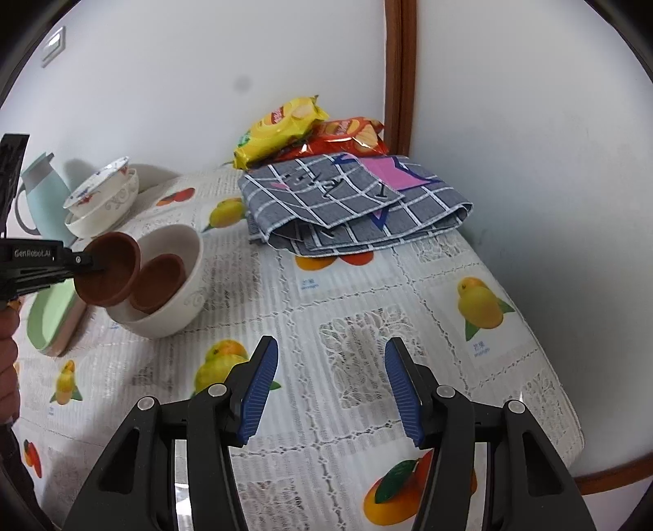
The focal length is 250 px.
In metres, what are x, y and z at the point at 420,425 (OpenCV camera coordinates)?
(0.029, 0.047, 0.068)

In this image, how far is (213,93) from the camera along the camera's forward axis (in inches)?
14.65

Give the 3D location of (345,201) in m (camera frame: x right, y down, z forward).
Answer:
(0.017, -0.091, 0.288)

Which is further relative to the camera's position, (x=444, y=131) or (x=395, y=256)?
(x=444, y=131)

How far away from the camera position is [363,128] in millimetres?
363

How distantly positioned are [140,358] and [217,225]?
0.205 metres

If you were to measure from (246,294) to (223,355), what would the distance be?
0.066 m

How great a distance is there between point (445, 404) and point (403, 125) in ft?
1.993

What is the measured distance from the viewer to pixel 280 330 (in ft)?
0.698

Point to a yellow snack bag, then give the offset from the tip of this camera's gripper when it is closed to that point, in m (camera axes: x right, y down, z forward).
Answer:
[282,127], offset (-0.083, -0.287, 0.228)

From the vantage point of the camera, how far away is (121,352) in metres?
0.190

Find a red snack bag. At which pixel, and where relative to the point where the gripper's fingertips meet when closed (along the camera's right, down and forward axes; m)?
(351, 137), offset (0.032, -0.267, 0.235)

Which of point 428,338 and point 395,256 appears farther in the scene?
point 395,256

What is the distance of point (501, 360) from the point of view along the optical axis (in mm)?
175

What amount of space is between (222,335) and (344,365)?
113mm

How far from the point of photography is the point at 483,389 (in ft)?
0.531

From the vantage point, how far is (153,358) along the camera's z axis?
0.626 feet

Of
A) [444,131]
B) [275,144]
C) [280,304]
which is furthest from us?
[444,131]

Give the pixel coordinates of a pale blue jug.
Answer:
(39, 196)

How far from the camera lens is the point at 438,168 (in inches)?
18.22
